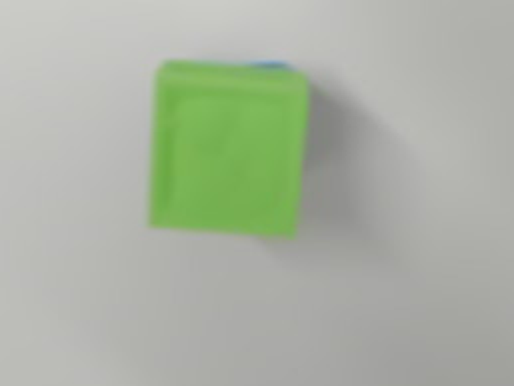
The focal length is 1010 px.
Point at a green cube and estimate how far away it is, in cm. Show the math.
Position in the image: (227, 121)
Edges: (155, 145), (303, 152)
Apparent span = sqrt((303 - 155)^2 + (152 - 145)^2) = 148 px
Physical span ≈ 5.2 cm
Distance from the camera = focal length * physical span / apparent span = 1010 * 5.2 / 148 = 35.5 cm
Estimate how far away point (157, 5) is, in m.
0.445
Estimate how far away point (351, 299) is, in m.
0.482
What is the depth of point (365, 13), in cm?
44.7
